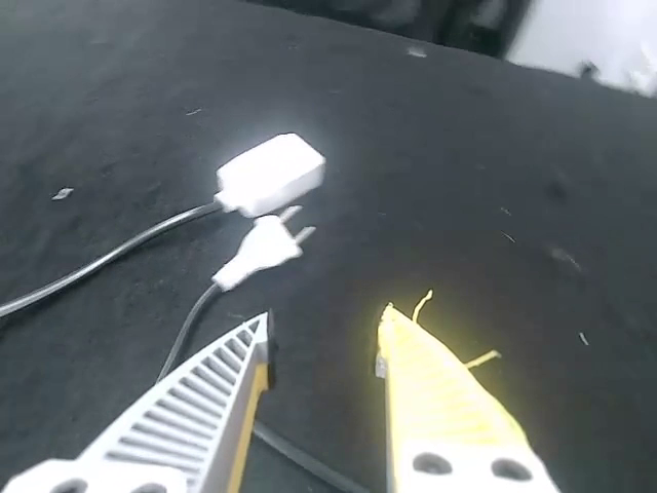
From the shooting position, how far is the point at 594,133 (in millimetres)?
326

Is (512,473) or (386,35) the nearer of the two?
(512,473)

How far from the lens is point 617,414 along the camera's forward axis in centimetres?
20.2

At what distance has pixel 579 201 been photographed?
11.05 inches

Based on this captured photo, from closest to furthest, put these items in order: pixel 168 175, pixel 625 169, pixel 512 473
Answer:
pixel 512 473 → pixel 168 175 → pixel 625 169

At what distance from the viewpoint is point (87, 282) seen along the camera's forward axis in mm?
197

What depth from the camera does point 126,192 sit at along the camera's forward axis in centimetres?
22.8

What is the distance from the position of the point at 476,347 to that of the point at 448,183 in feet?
0.336

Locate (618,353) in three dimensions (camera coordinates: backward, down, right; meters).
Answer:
(-0.221, 0.053, 0.142)

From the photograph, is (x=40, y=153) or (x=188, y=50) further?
(x=188, y=50)

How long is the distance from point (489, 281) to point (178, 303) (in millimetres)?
149

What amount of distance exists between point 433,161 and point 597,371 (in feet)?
0.458

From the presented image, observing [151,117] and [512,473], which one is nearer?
[512,473]

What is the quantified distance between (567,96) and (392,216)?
198mm

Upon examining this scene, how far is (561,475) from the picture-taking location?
18.3 cm

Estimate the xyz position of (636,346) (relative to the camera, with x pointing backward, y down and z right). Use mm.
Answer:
(-225, 51, 154)

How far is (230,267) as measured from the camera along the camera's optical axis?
207 mm

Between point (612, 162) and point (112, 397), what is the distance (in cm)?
32.2

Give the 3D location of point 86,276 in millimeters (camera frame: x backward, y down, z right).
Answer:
(-198, 15, -97)

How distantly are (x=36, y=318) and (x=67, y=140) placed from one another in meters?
0.104

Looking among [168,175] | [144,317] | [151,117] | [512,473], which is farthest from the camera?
[151,117]

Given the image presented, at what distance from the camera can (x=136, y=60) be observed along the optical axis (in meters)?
0.294

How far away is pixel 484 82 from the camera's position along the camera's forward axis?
34.2cm
